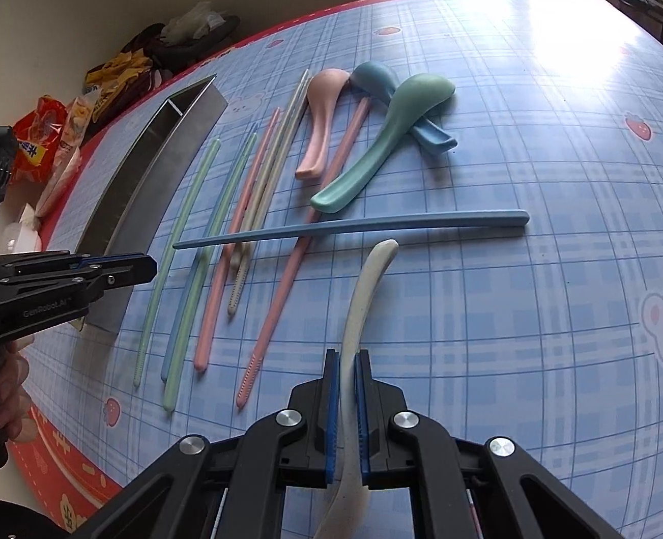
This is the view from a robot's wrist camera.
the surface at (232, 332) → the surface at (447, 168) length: 0.157 meters
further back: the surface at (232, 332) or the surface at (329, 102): the surface at (329, 102)
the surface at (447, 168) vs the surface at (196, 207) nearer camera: the surface at (447, 168)
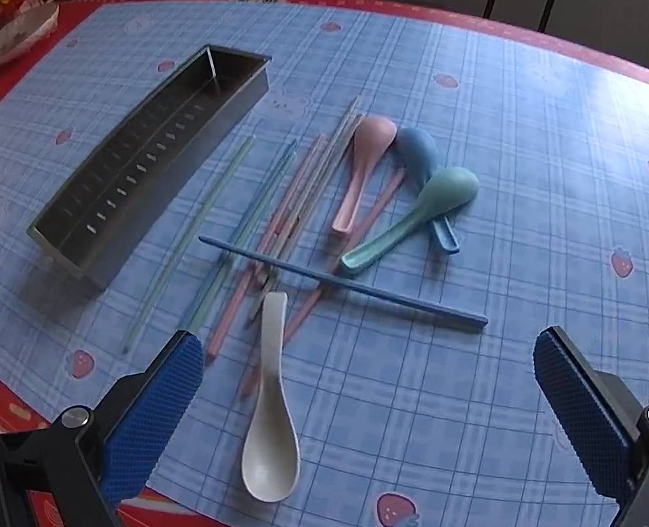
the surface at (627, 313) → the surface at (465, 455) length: 0.180 meters
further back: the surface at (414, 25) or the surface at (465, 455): the surface at (414, 25)
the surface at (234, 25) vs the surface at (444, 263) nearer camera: the surface at (444, 263)
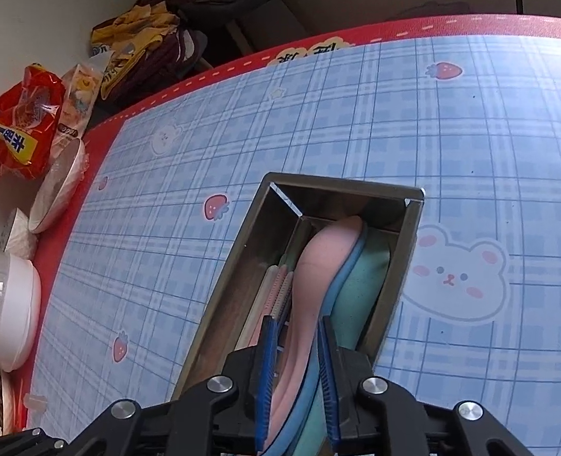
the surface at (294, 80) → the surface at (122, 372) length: 0.322 meters
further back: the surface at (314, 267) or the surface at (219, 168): the surface at (219, 168)
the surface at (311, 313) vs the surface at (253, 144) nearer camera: the surface at (311, 313)
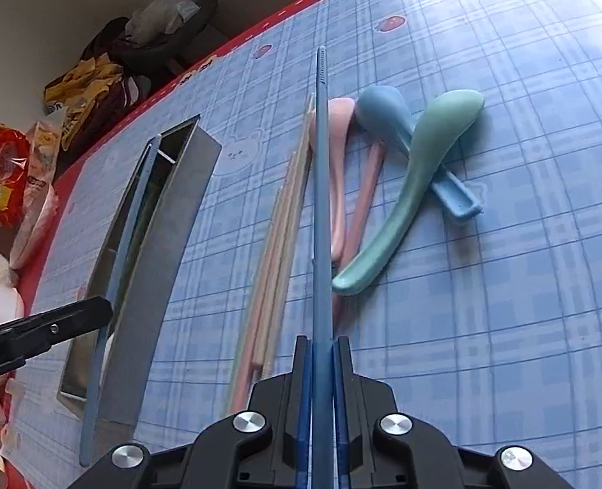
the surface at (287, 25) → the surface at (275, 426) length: 0.474 meters
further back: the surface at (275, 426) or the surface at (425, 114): the surface at (425, 114)
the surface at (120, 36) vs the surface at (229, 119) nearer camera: the surface at (229, 119)
